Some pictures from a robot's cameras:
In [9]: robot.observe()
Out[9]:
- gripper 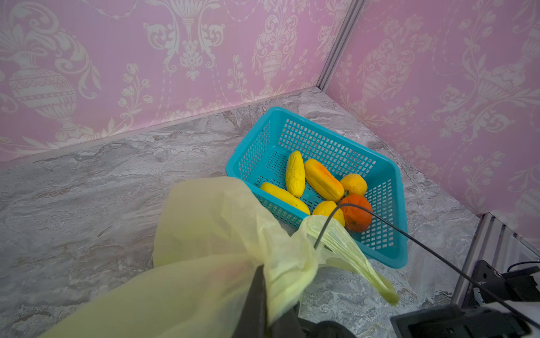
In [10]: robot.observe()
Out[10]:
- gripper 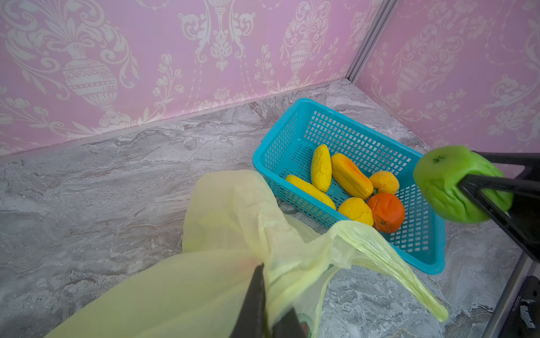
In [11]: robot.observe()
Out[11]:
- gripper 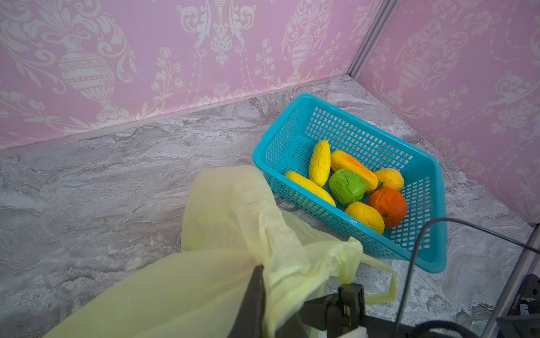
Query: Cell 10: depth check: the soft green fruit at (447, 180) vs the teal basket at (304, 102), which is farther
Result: The teal basket.
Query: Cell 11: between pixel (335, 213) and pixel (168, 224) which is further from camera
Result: Pixel (168, 224).
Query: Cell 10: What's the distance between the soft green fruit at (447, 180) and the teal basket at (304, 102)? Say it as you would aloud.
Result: Fourteen inches.
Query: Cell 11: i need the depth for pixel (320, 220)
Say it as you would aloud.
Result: Sixteen inches.
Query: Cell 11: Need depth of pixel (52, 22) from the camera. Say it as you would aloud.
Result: Twelve inches.
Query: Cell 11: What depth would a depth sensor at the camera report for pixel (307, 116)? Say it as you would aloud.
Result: Twenty inches.
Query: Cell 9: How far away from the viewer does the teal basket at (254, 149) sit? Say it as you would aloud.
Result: Seventeen inches.
